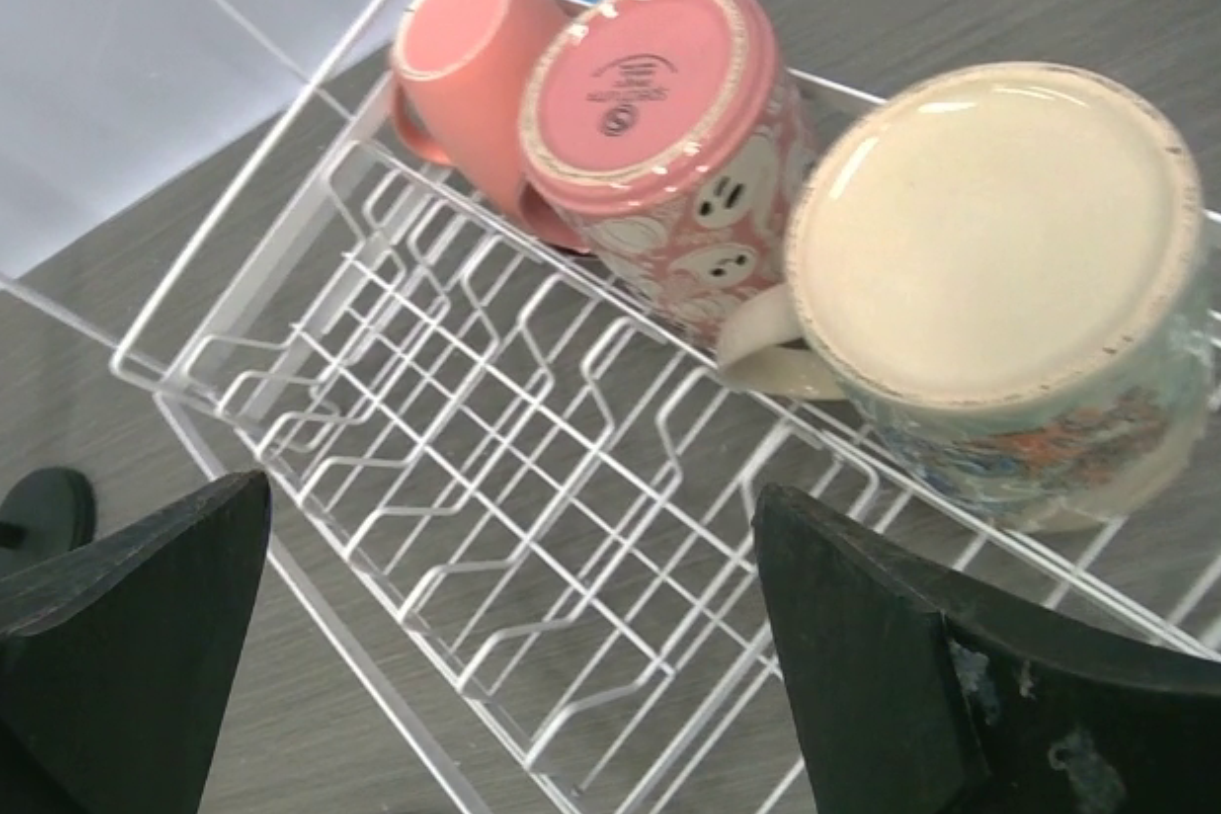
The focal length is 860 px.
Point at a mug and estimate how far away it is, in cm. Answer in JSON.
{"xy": [666, 135], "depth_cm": 24.7}
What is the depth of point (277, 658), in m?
0.47
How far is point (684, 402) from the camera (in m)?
0.37
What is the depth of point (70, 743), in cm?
8.7
